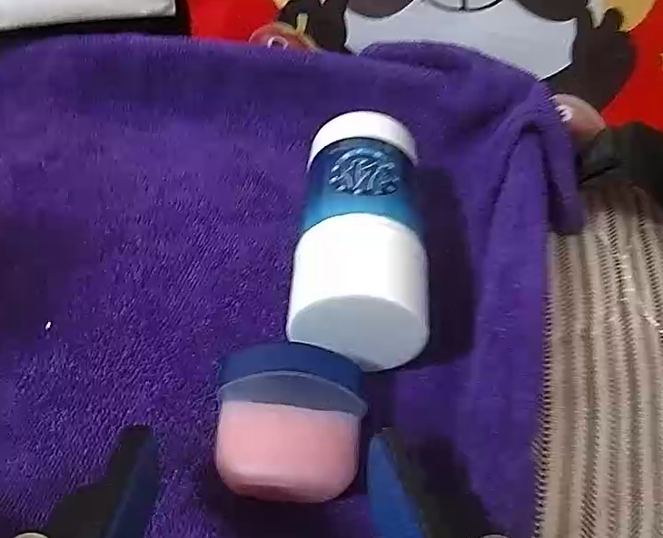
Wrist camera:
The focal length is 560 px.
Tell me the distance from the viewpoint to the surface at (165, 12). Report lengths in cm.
21.7 centimetres.
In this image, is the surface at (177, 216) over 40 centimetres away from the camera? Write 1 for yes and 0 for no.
0
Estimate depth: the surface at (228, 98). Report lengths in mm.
215 millimetres.
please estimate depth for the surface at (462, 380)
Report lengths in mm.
151 millimetres.
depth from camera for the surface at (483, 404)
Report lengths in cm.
12.3 centimetres.
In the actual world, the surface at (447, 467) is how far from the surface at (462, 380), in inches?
1.1 inches.
